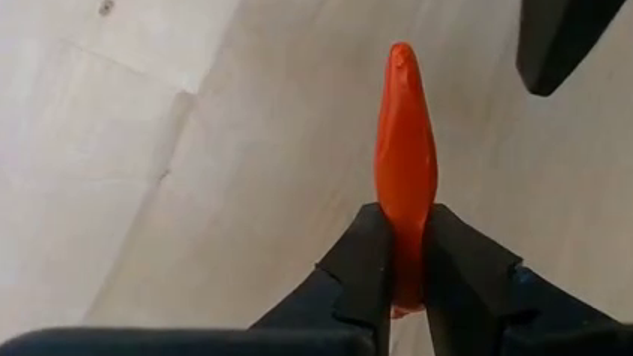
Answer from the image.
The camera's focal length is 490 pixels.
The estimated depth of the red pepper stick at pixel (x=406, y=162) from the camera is 9 centimeters.
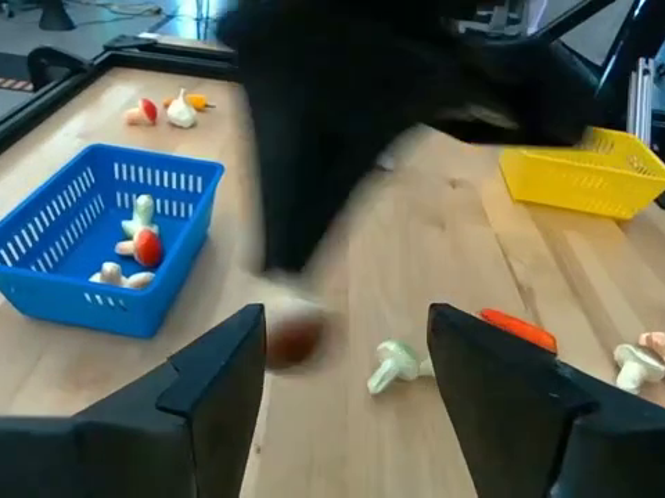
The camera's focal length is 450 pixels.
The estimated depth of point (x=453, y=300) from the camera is 35 centimeters.
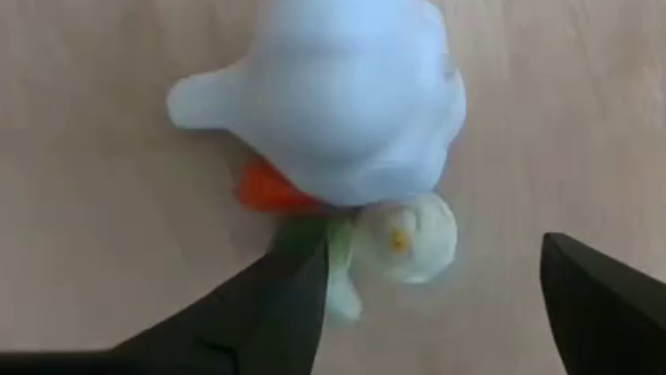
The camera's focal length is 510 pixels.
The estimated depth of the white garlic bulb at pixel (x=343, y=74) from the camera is 9 centimeters.
